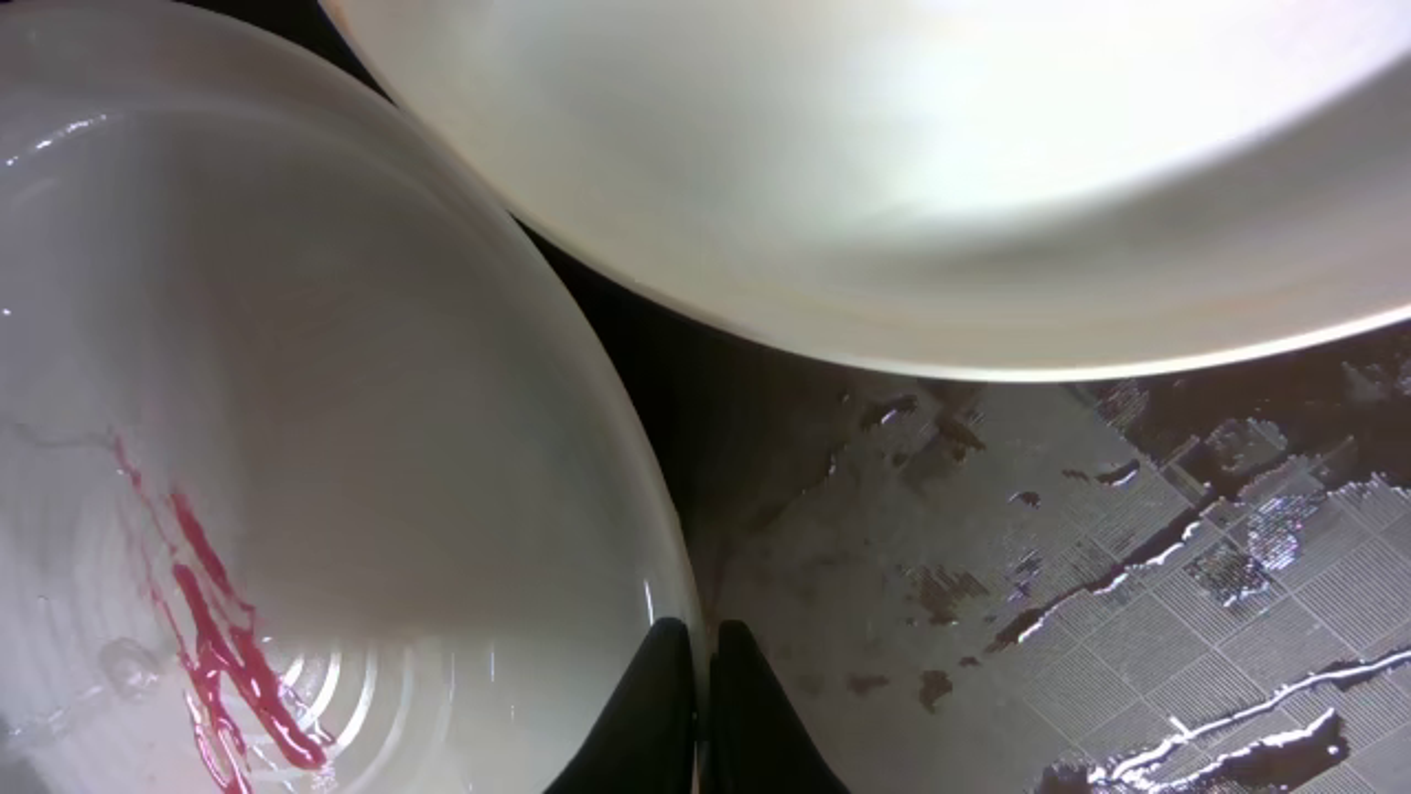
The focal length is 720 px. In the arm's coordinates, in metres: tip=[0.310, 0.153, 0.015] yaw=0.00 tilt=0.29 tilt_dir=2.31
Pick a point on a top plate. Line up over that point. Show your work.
Top plate: pixel (953, 188)
Where the gripper would land: (725, 582)
Gap right in the image: about 0.030 m
Gap up in the image: about 0.061 m
Image right, in the arm's axes = (cos(yaw), sin(yaw)) = (cos(0.00), sin(0.00)) = (1.000, 0.000)
Image up, in the arm's axes = (-sin(yaw), cos(yaw)) = (0.000, 1.000)
Move = gap right * image right + gap up * image up = 0.030 * (1.000, 0.000) + 0.061 * (0.000, 1.000) = (0.030, 0.061) m
Target = tip + move = (0.310, 0.153) + (0.030, 0.061) = (0.340, 0.214) m
Distance to move = sqrt(0.030^2 + 0.061^2) = 0.068 m
Lined up to begin with (within 0.02 m)? 0.068 >= 0.02, so no
